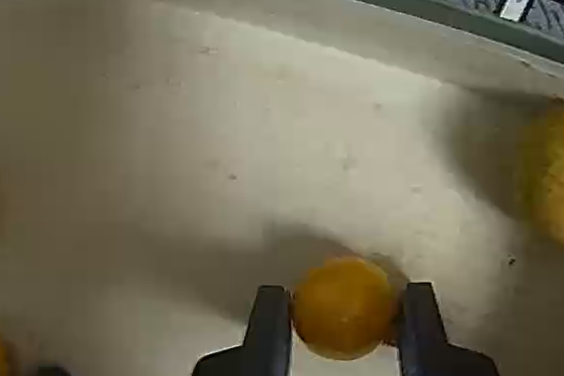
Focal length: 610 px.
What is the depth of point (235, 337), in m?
0.139
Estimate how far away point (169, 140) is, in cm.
15.5
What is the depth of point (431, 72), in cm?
13.6
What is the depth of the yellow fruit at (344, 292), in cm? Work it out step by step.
Actual size ≈ 2.1 cm
Opposite edges: (344, 255), (344, 360)
Size in pixels = 360 − 255 = 105 px
Distance = focal length × actual size ÷ size in pixels = 610 × 2.1 ÷ 105 = 12.2 cm
